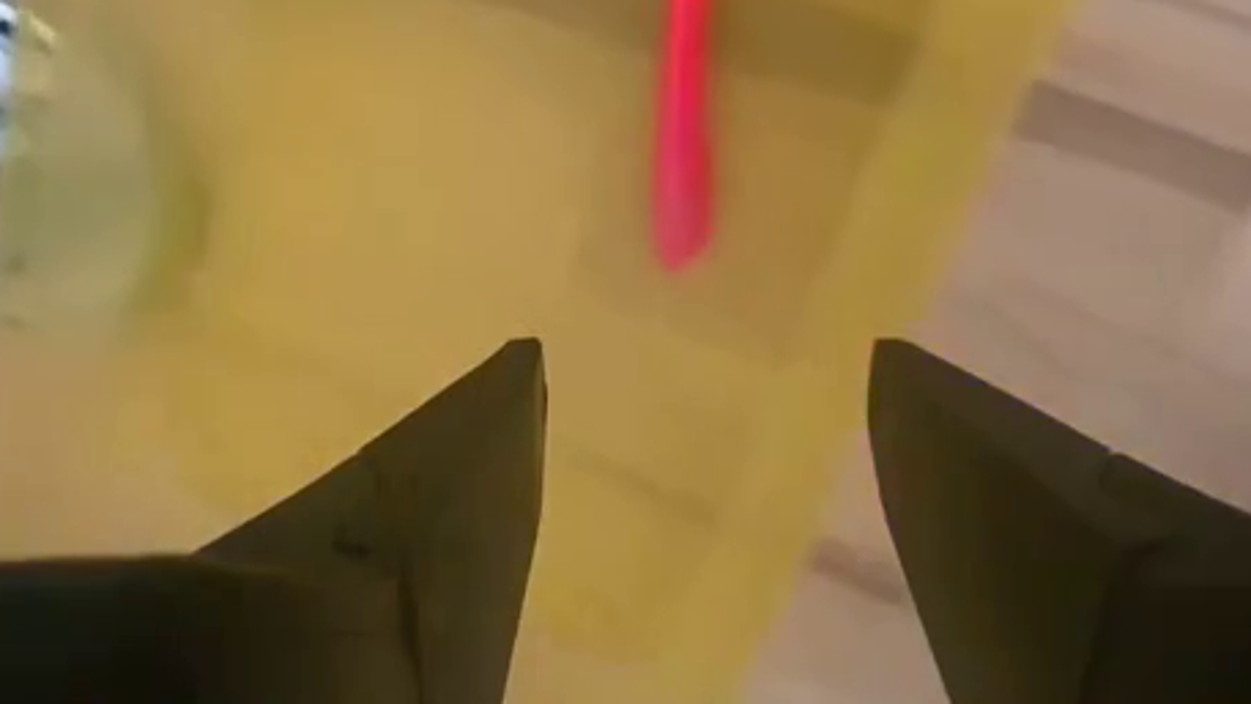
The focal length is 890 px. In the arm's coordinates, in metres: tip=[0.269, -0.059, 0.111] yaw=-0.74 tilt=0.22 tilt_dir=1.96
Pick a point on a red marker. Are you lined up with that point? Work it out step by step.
Red marker: at (682, 138)
Going straight down, the gripper lands at: (765, 176)
Offset right in the image ≈ -0.020 m
Offset up in the image ≈ 0.010 m
Image right, in the arm's axes = (cos(yaw), sin(yaw)) = (cos(-0.74), sin(-0.74)) = (0.738, -0.674)
Image up, in the arm's axes = (-sin(yaw), cos(yaw)) = (0.674, 0.738)
Move = offset right * image right + offset up * image up = -0.020 * (0.738, -0.674) + 0.010 * (0.674, 0.738) = (-0.008, 0.021) m
New position = tip + move = (0.269, -0.059) + (-0.008, 0.021) = (0.261, -0.038) m
Distance to move = sqrt((-0.008)^2 + 0.021^2) = 0.022 m
Lined up (within 0.02 m)? 0.022 >= 0.02, so no
